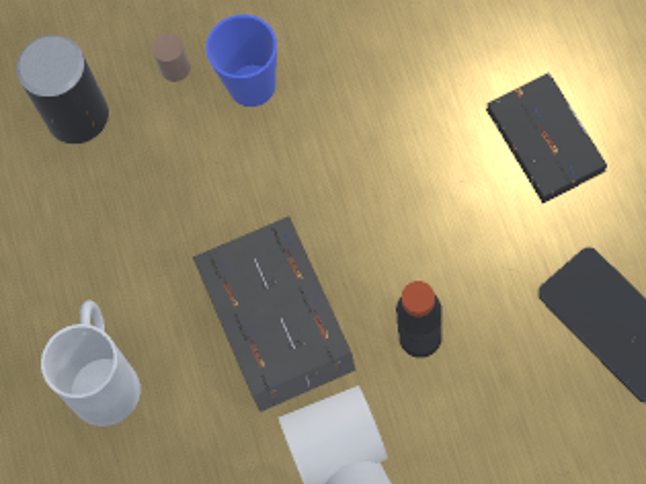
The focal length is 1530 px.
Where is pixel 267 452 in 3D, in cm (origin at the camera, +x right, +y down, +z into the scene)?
(-5.3, 20.2, 146.4)

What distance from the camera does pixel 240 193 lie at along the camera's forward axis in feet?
5.113

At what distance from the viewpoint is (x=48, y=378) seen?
1.390 metres

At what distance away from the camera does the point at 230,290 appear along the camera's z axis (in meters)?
1.457

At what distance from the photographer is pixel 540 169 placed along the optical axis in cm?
152.1

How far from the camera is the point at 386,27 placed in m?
1.611

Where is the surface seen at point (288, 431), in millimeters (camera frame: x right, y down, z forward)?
(-25, 136, 1092)

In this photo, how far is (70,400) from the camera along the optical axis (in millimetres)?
1397

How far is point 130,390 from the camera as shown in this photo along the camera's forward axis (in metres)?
1.454

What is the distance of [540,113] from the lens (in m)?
1.542

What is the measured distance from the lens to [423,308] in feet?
4.487

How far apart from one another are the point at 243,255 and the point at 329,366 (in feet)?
0.450

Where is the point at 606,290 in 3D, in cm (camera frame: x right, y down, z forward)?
(27.7, 4.7, 148.5)
